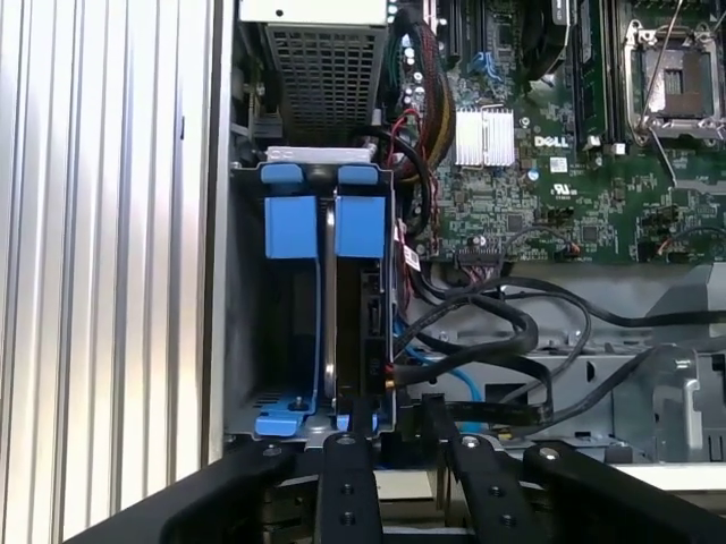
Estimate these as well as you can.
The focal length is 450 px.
**Question:** Would point (22, 512) be more than 700 millimetres from the camera in this shot? Reply YES or NO.
**Answer:** NO

**Question:** Which is further off, the disk seen at (369, 323) or the motherboard seen at (545, 149)?
**Answer:** the motherboard

**Question:** The disk seen at (369, 323) from point (148, 179), distance? Use mm.
**Answer:** 245 millimetres

